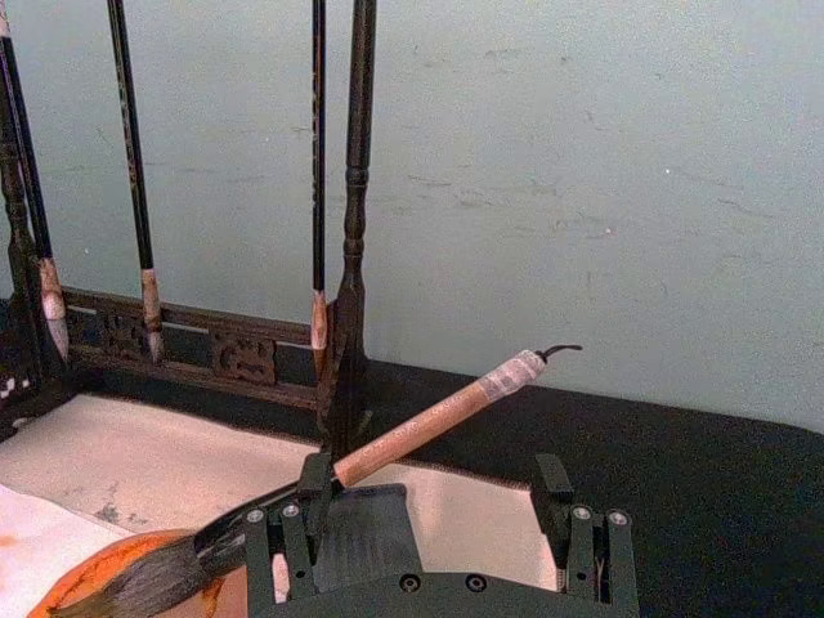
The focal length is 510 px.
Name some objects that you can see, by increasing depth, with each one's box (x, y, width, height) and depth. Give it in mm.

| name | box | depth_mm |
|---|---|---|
| wooden handled calligraphy brush | [50, 345, 531, 273] | 219 |
| orange plate | [28, 529, 218, 89] | 239 |
| wooden handled calligraphy brush | [108, 0, 56, 363] | 276 |
| white paper sheet | [0, 485, 129, 133] | 285 |
| wooden handled calligraphy brush | [310, 0, 18, 379] | 308 |
| dark wooden brush rack | [0, 0, 376, 456] | 348 |
| beige felt mat | [0, 395, 555, 193] | 349 |
| wooden handled calligraphy brush | [0, 0, 70, 360] | 352 |

